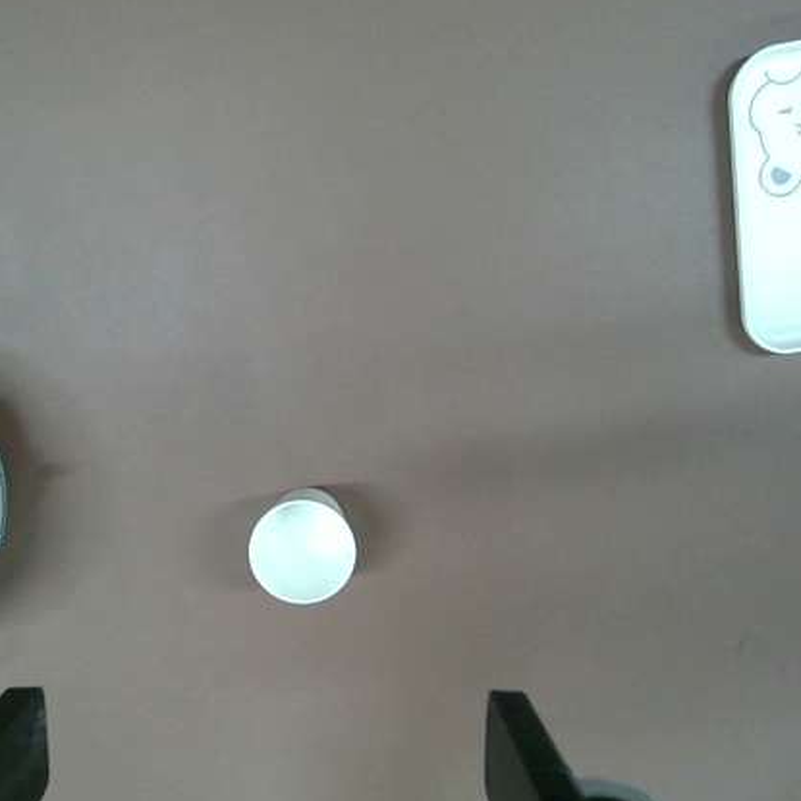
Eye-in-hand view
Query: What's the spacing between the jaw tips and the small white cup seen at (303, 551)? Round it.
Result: 35 cm
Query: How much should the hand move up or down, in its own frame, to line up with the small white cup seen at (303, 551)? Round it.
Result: down by 4 cm
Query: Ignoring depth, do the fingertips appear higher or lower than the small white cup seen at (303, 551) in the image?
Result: lower
